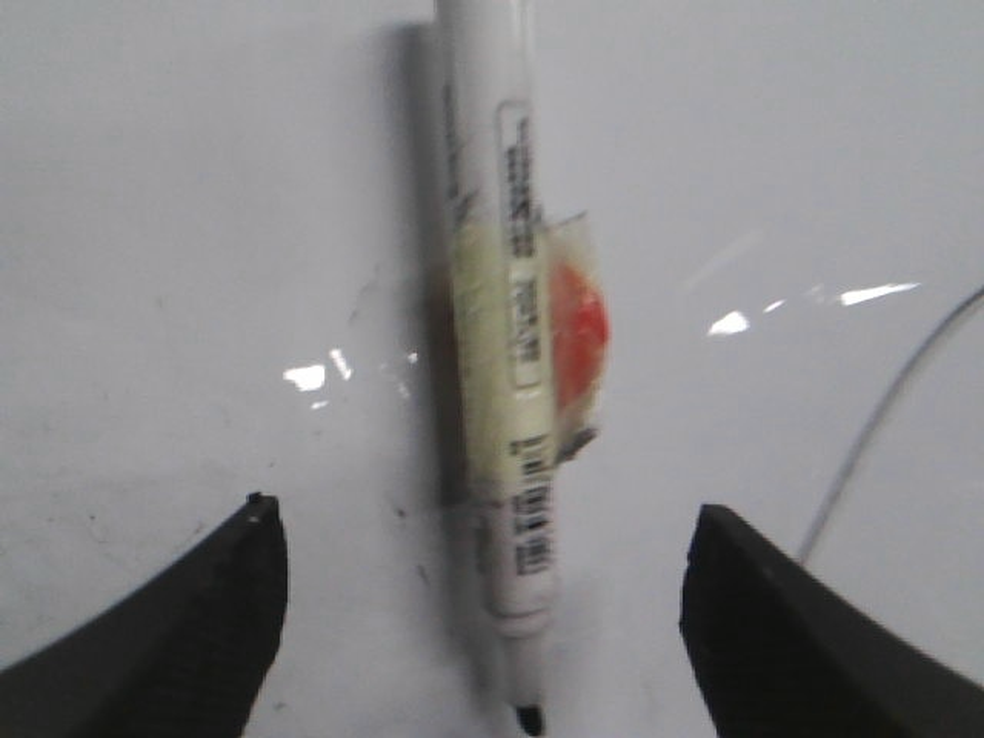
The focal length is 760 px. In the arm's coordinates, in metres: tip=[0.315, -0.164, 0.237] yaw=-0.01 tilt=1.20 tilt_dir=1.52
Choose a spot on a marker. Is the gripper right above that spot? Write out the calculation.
Marker: at (500, 283)
Where the gripper would land: (448, 712)
Offset right in the picture: about -0.002 m
Offset up in the picture: about 0.038 m
Picture right, in the arm's axes = (cos(yaw), sin(yaw)) = (cos(-0.01), sin(-0.01)) = (1.000, -0.010)
Picture up, in the arm's axes = (-sin(yaw), cos(yaw)) = (0.010, 1.000)
Move = offset right * picture right + offset up * picture up = -0.002 * (1.000, -0.010) + 0.038 * (0.010, 1.000) = (-0.002, 0.038) m
New position = tip + move = (0.315, -0.164) + (-0.002, 0.038) = (0.313, -0.126) m
Distance to move = sqrt((-0.002)^2 + 0.038^2) = 0.038 m
Lined up (within 0.02 m)? 0.038 >= 0.02, so no
